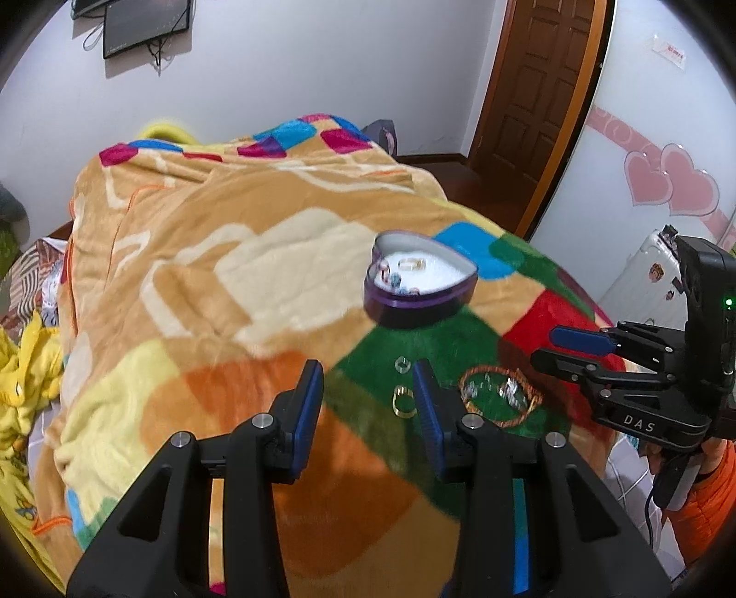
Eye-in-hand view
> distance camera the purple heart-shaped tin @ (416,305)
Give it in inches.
8.2
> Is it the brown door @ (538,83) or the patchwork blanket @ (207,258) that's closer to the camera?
patchwork blanket
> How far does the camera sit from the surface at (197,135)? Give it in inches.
38.8
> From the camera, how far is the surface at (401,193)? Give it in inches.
15.3
